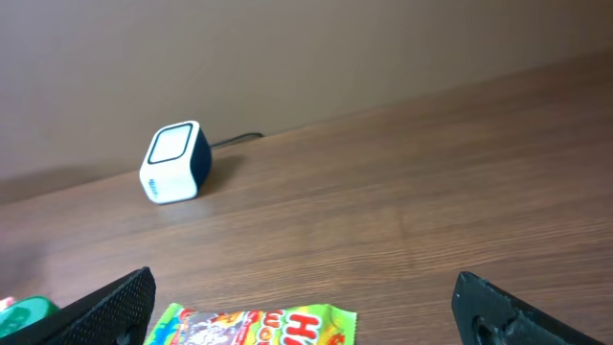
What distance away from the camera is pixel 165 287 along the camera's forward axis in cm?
34.2

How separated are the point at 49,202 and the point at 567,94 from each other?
0.96 metres

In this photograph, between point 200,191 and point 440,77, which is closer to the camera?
point 200,191

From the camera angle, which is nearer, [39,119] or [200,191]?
[200,191]

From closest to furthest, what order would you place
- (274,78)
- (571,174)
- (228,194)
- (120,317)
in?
1. (120,317)
2. (571,174)
3. (228,194)
4. (274,78)

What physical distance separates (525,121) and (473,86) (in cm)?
15.9

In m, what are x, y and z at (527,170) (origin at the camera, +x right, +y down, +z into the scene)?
(0.249, -0.001, 0.343)

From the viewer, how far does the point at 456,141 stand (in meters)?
0.43

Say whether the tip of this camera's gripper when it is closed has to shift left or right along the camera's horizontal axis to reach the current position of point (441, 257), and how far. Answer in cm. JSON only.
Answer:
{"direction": "right", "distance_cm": 12.4}

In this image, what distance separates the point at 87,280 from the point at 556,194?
0.54 metres

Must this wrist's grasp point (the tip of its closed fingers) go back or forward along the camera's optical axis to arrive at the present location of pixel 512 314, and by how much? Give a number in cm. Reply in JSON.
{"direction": "back", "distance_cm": 2.6}

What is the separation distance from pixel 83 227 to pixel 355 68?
538 mm

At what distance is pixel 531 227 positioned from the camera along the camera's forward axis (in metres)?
0.28

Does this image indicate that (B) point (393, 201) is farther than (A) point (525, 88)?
No

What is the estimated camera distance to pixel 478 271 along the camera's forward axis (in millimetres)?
258

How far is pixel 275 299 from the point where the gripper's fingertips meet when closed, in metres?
0.21

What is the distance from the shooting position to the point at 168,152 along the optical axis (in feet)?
1.63

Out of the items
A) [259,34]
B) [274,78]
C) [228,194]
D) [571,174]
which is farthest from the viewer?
[274,78]

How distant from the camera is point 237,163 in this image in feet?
1.83

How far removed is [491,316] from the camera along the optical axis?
0.248 ft

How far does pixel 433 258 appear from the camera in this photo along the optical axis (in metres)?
0.28

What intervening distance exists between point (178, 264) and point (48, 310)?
13.8cm

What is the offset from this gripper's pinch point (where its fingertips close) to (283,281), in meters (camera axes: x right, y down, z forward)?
(-0.020, 0.073, 0.211)

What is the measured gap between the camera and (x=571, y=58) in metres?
0.54

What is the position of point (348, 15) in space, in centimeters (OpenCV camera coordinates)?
(7.3, -25.6, 50.9)

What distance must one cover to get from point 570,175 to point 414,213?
6.41 inches

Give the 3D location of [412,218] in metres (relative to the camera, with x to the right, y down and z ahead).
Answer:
(0.115, 0.051, 0.329)
